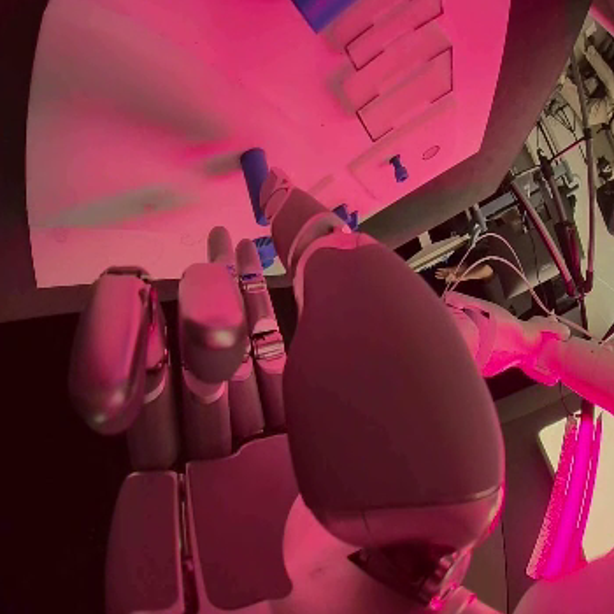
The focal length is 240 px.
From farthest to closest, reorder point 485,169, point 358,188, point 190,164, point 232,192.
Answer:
point 485,169 → point 358,188 → point 232,192 → point 190,164

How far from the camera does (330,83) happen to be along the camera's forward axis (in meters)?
0.11

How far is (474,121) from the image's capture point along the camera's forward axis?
187 mm

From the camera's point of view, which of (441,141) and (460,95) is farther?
(441,141)

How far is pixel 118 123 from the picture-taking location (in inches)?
3.09

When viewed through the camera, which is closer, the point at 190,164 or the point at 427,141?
the point at 190,164

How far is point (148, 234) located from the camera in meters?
0.17

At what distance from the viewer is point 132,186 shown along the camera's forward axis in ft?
0.38

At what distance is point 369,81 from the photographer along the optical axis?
105 millimetres

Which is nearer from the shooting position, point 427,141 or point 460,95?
point 460,95

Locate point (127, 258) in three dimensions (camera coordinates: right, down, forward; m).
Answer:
(-0.168, -0.035, 0.181)

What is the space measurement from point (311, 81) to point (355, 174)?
11.5cm

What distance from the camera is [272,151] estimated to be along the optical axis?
150 mm

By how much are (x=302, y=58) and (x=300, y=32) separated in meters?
0.01

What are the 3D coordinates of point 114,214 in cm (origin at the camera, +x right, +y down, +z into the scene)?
(-13.5, -5.0, 12.8)

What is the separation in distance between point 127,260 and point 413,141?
0.28m

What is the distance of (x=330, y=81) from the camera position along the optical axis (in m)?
0.11

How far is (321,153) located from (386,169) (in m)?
0.09

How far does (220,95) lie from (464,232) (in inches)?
63.49

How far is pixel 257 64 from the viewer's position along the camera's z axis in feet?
0.29

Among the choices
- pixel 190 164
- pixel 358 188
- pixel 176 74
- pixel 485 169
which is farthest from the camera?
pixel 485 169

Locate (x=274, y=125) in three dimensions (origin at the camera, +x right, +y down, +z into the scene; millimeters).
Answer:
(-20, -91, 130)

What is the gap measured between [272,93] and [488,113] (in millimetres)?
241
